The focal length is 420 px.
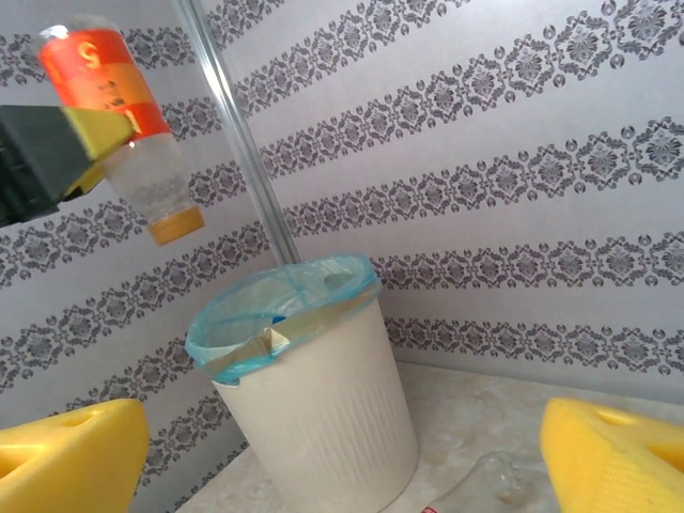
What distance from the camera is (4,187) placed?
0.250 metres

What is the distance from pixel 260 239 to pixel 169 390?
0.352 metres

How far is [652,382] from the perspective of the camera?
57.4 cm

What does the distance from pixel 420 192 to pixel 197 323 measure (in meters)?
0.399

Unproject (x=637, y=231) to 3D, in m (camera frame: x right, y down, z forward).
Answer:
(0.365, -0.037, 0.514)

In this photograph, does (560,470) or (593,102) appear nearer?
(560,470)

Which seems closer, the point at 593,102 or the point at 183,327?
the point at 593,102

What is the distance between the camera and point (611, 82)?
469mm

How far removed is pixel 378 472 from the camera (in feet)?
1.769

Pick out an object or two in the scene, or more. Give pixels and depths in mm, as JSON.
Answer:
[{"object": "bin", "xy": [321, 406], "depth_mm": 485}]

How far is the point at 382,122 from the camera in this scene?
0.678 m

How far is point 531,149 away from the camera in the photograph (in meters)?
0.552

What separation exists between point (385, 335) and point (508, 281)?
232mm

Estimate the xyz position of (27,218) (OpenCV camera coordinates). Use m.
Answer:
(-0.199, -0.027, 0.262)

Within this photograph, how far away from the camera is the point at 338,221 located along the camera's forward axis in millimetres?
836

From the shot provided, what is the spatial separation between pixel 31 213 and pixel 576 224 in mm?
587

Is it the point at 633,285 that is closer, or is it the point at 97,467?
the point at 97,467

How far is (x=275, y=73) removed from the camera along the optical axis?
774 mm
